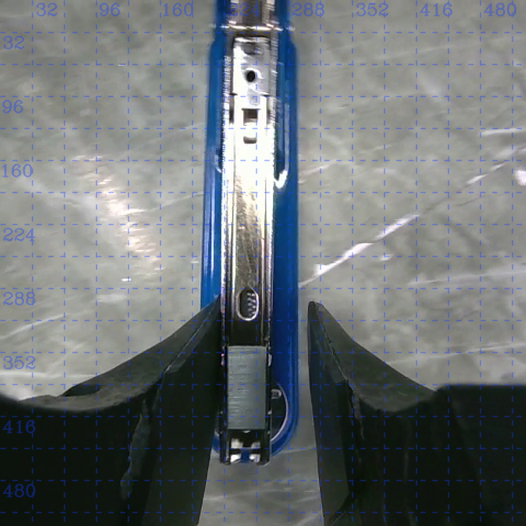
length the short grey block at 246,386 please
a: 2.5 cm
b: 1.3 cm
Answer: a
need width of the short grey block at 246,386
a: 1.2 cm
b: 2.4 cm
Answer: a
